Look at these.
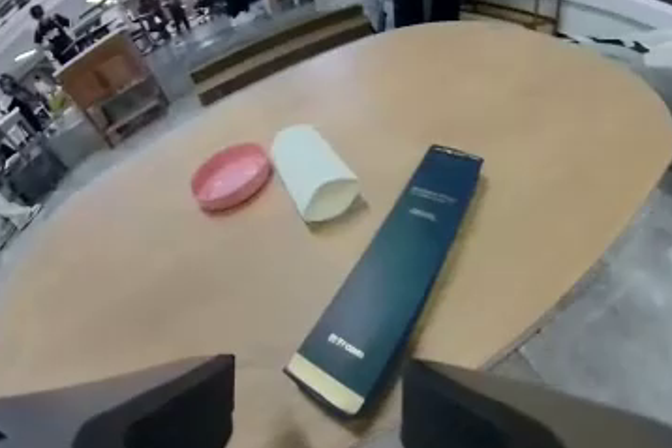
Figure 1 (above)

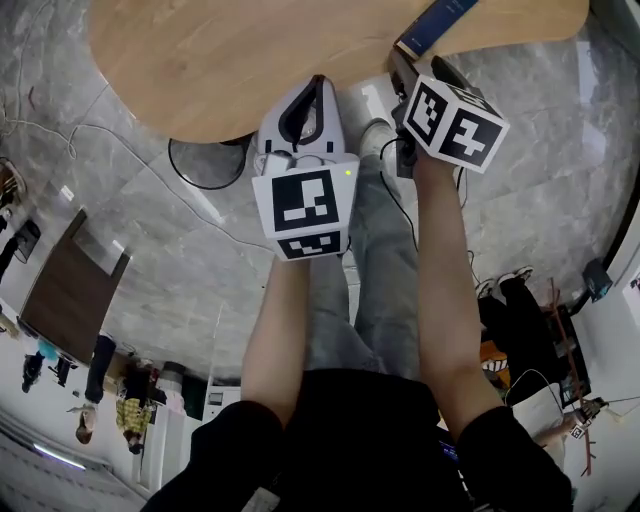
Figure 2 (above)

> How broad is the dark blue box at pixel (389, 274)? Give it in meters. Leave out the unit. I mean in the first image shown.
0.042
